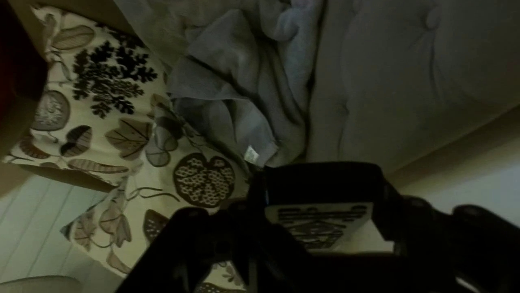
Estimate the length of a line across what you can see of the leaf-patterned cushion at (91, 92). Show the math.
True size ≈ 31.4 cm
Edge pixels: (74, 169), (106, 26)
Apparent size = √((106 - 74)² + (169 - 26)²) = 147 px
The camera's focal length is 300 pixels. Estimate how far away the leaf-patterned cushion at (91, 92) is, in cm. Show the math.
Depth = focal length · true size / apparent size = 300 · 31.4 / 147 = 64.1 cm
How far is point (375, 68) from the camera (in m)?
0.34
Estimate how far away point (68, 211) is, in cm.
129.3
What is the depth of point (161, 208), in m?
0.53
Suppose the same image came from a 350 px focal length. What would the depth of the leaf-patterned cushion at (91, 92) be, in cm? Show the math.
Depth = focal length · true size / apparent size = 350 · 31.4 / 147 = 74.8 cm
